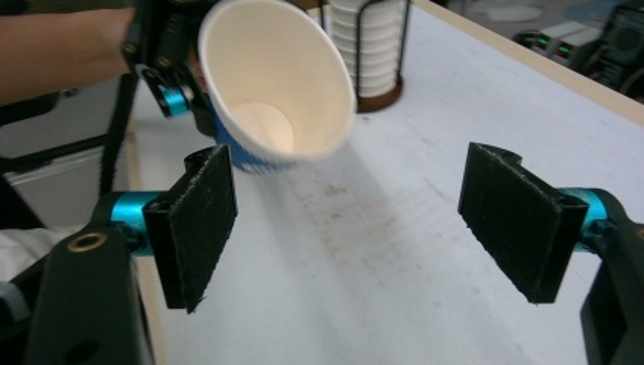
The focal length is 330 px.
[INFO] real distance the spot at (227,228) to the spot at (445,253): 217 mm
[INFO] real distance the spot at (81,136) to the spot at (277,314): 1598 mm
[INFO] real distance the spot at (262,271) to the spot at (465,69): 380 mm
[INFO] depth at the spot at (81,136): 1437 mm
